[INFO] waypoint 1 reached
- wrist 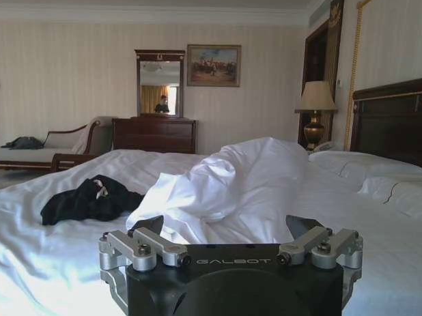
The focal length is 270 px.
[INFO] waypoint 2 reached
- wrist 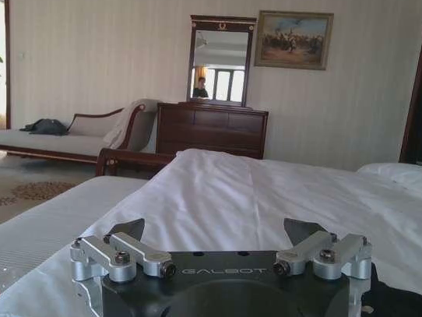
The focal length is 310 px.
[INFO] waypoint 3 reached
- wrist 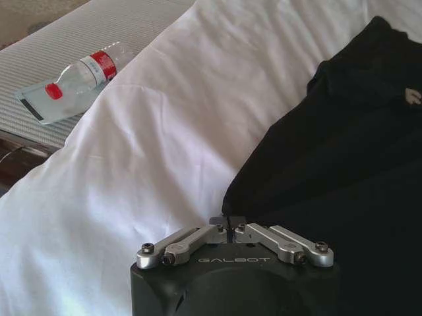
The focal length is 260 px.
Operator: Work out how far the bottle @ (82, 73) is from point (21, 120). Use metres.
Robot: 0.16
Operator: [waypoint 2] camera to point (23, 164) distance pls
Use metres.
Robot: 3.54
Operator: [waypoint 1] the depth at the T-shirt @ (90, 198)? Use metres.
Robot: 0.90
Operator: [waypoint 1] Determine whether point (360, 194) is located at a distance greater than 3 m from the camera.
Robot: no
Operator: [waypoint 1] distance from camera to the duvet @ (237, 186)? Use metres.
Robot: 0.73
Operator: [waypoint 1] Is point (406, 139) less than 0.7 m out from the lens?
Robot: no
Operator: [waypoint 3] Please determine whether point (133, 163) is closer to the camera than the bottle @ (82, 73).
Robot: yes
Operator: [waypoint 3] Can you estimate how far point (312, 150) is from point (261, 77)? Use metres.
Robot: 0.14
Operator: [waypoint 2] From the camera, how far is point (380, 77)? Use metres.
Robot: 3.47
